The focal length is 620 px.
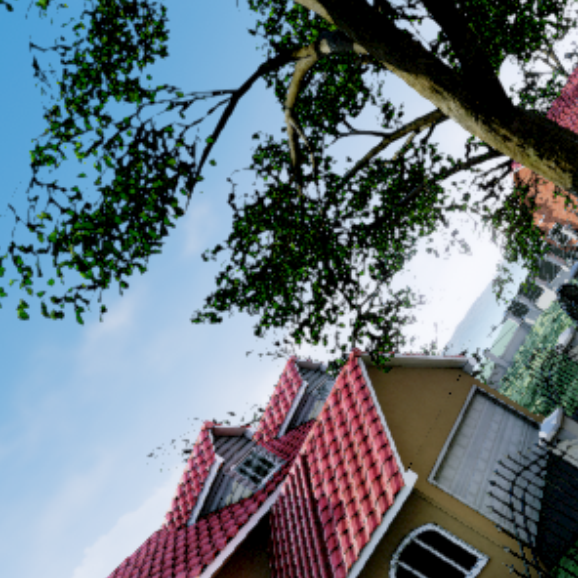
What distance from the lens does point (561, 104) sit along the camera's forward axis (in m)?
37.8

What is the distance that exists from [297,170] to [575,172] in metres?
6.60

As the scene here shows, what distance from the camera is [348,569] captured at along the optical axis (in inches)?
497

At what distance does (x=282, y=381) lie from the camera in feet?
84.1

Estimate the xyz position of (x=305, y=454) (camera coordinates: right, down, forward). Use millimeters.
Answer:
(563, 4447, 16600)

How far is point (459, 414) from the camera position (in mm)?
15051

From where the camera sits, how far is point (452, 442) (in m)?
14.1

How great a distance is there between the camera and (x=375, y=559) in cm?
1296

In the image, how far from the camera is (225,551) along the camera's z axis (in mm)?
16021

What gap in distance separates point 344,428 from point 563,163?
969 cm

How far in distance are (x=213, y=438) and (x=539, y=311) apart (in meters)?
30.4

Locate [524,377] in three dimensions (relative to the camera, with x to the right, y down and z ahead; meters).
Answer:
(12.90, 4.87, 31.95)

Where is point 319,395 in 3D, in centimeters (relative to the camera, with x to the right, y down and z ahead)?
(138, 426, 2454)

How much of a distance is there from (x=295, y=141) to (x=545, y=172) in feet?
21.9

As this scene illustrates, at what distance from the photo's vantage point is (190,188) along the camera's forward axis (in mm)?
9320

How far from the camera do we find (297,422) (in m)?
25.0
